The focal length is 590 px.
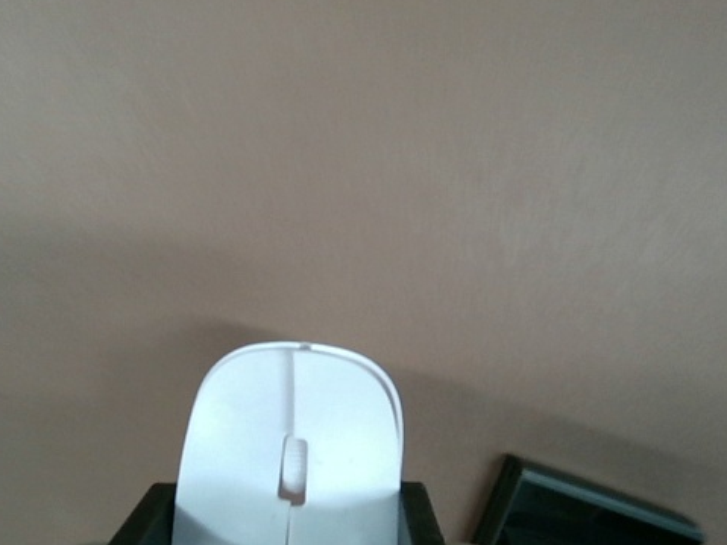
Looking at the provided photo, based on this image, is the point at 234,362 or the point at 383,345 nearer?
the point at 234,362

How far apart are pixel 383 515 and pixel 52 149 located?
15.7 centimetres

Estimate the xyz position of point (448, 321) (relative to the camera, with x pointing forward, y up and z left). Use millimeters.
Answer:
(205, -17, -29)

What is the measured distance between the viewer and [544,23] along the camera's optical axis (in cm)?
20.5

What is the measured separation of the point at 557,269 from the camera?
0.681 feet

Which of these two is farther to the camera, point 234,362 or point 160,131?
point 160,131

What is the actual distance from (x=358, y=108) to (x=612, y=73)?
3.39 inches

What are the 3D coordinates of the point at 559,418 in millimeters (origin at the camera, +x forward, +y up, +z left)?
(209, -52, -69)

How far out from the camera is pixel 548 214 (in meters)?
0.21

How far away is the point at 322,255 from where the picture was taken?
0.660ft

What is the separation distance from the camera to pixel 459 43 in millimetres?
203

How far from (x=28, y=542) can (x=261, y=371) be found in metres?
0.13

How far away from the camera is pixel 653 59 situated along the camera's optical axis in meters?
0.21

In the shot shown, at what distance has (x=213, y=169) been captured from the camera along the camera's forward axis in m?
0.20

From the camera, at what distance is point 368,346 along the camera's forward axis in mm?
203

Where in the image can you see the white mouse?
(289, 412)

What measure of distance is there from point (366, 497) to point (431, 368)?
2.76 inches
